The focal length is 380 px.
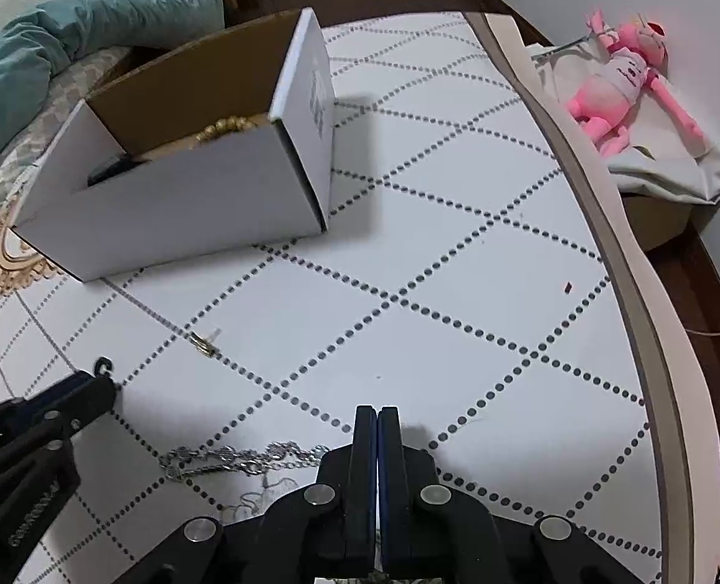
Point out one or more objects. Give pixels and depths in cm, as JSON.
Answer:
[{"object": "pink plush toy", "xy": [621, 78], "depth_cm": 45.6}]

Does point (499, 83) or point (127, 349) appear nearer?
point (127, 349)

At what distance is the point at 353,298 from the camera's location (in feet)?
0.547

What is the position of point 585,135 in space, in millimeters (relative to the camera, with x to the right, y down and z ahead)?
(150, -108, 214)

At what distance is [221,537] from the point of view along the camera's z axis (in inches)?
2.38

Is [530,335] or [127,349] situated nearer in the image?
[530,335]

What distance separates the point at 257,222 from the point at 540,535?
16.2cm

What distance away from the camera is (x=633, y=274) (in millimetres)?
156

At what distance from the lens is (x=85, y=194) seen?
0.139 m

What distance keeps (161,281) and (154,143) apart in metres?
0.132

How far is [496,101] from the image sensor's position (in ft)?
0.690

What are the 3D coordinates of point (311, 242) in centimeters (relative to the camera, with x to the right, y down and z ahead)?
(-2.3, -2.4, 18.4)

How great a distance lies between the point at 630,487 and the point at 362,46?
1.088 ft

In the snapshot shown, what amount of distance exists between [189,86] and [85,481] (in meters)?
0.247

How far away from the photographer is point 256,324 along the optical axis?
0.558 feet

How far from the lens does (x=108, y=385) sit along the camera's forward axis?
0.162 meters

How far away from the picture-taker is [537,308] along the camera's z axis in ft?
0.489

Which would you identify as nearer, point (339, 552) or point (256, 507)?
point (339, 552)
